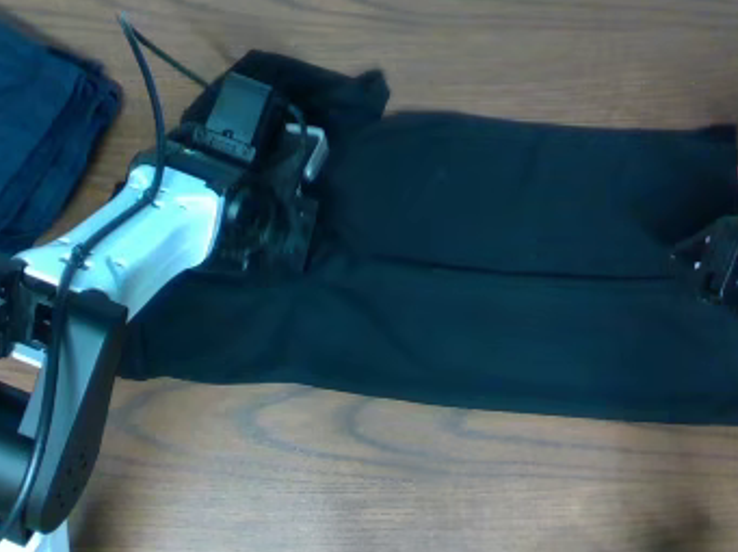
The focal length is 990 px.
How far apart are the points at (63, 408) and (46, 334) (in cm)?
5.3
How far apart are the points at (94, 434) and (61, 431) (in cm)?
4.0
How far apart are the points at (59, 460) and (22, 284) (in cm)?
9.3
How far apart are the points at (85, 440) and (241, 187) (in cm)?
24.5
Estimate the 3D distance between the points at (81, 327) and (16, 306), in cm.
5.5
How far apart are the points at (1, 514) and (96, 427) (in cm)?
6.3
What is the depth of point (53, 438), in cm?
48.1
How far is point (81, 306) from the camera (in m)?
0.489
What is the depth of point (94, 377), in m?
0.484
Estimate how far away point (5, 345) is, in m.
0.530
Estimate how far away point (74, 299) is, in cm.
49.3
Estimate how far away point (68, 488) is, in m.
0.509
